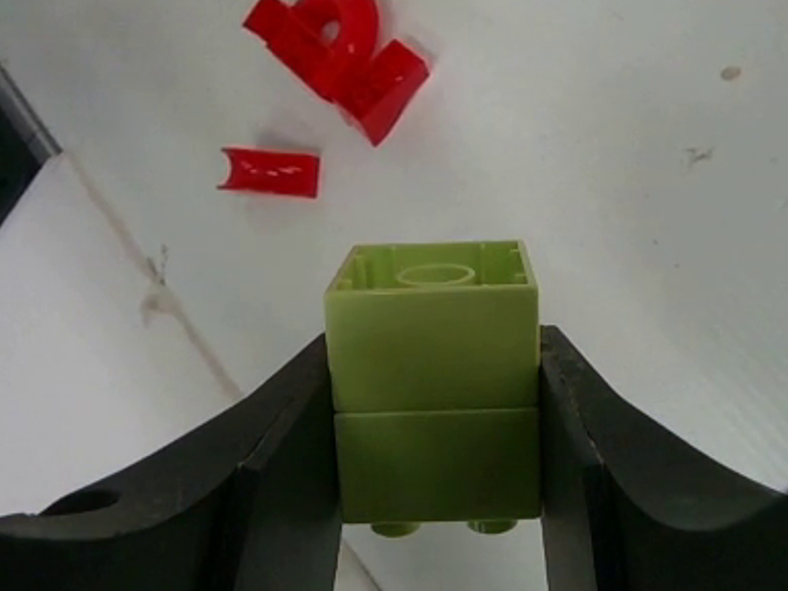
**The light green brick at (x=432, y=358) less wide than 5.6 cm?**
Yep

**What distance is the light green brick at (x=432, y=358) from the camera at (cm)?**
Approx. 12.1 cm

